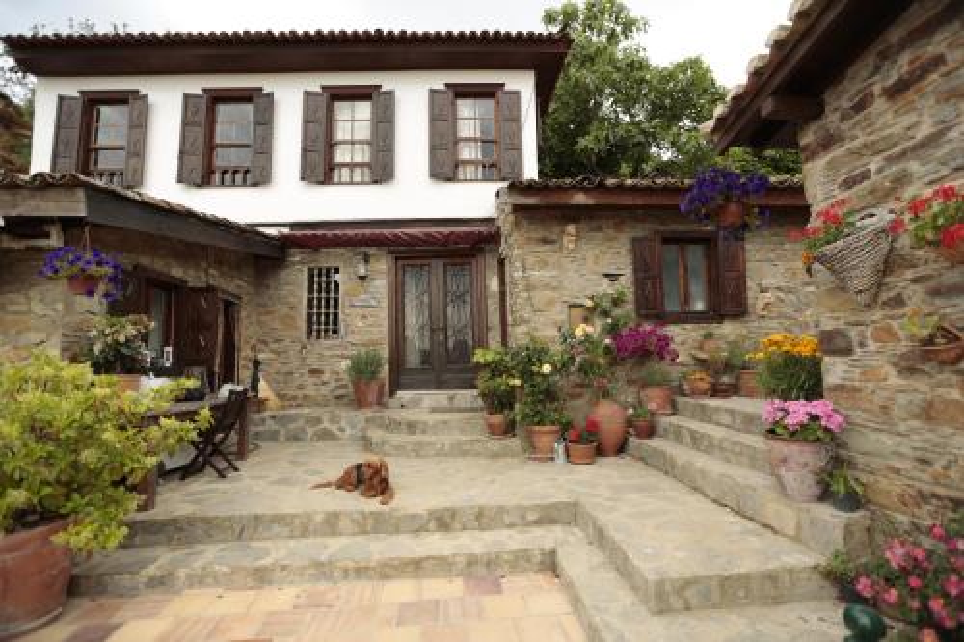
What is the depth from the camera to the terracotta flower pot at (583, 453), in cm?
491.4
